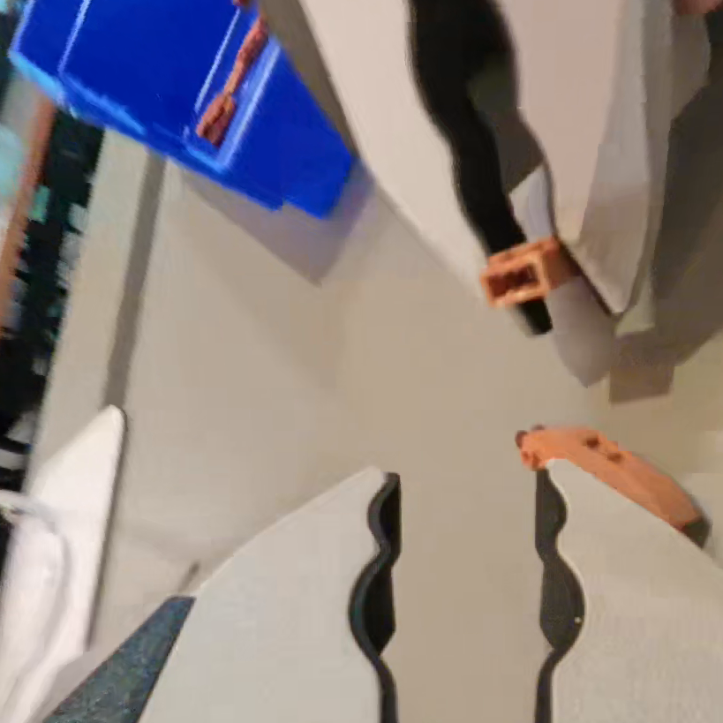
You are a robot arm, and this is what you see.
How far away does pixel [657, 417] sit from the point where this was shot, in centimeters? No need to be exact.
15 cm, roughly.

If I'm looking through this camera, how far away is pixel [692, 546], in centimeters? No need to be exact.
Looks like 9 cm.

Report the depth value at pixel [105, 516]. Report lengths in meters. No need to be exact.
Around 0.42 m.

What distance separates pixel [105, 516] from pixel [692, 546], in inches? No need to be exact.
Somewhere around 15 in.

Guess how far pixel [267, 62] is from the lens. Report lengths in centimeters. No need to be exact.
I'd say 29 cm.

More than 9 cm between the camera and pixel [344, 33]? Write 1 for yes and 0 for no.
1

